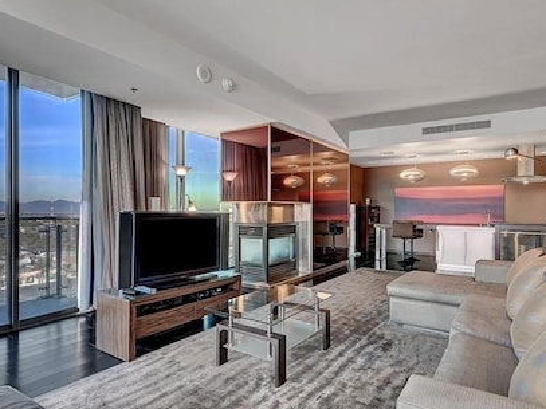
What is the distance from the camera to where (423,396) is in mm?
1175

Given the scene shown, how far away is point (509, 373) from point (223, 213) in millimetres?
2956

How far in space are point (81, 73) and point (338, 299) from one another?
3824 millimetres

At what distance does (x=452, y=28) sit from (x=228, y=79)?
7.52 ft

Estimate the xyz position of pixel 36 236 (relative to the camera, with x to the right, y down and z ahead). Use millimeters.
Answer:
(-2639, 363, 3842)

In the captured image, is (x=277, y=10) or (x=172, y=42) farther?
(x=172, y=42)

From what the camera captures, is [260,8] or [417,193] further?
[417,193]

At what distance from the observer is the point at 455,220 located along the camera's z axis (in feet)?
28.8

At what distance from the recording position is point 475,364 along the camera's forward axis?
1.75 metres

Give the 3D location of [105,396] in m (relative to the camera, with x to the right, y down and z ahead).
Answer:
(-1.07, 1.22, 2.18)

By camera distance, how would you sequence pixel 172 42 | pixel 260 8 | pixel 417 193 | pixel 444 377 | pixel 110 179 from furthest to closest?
1. pixel 417 193
2. pixel 110 179
3. pixel 172 42
4. pixel 260 8
5. pixel 444 377

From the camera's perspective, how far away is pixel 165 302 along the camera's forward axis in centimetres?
318

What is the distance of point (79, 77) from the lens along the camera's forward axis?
133 inches

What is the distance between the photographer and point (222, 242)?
13.0 ft

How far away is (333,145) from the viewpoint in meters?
6.71

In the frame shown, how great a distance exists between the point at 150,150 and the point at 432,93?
3973 mm

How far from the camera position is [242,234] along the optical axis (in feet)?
18.9

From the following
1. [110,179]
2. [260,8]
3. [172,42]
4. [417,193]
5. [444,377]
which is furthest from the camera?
[417,193]

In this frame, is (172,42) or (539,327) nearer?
(539,327)

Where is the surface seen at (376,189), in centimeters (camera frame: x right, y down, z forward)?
(293, -41, 986)

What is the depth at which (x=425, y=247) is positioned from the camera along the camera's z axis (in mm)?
9169

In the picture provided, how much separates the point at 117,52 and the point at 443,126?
536cm

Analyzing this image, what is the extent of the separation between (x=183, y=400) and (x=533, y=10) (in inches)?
153
